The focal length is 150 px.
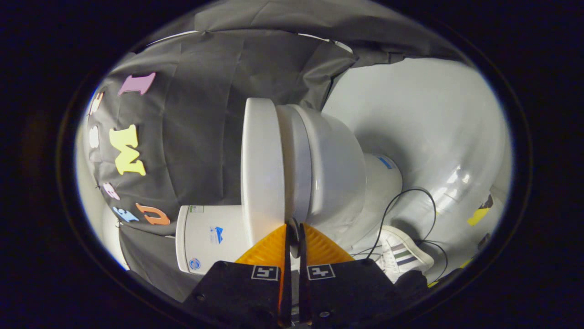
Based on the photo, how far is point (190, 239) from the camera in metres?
0.35

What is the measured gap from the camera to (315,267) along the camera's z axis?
2.43 inches

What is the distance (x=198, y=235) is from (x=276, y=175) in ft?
1.68

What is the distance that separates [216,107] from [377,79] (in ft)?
2.78

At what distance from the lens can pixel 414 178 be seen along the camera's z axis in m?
0.31

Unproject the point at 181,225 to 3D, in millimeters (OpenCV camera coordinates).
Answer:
(-440, 259, 383)

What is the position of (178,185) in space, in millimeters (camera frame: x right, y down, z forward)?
(-867, 158, 807)

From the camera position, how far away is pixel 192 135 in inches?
28.04

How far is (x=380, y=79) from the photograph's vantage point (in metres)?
0.42

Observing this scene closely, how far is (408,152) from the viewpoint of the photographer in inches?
13.16

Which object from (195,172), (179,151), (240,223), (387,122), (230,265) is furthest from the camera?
(195,172)

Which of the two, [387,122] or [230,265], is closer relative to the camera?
[230,265]

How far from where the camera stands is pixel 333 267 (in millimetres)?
61

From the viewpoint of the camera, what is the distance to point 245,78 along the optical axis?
2.155ft

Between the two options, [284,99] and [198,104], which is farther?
[284,99]

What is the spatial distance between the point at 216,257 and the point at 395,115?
802 mm

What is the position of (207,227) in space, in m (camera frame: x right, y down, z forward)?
(-0.333, 0.263, 0.433)

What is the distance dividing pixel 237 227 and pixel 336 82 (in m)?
1.01

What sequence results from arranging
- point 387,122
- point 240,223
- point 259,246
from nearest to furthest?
point 259,246 < point 387,122 < point 240,223

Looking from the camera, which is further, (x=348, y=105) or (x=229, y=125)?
(x=229, y=125)

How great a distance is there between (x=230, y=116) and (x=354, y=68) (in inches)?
30.78

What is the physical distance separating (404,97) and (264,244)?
1.834 ft

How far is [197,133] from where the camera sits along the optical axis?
2.376ft
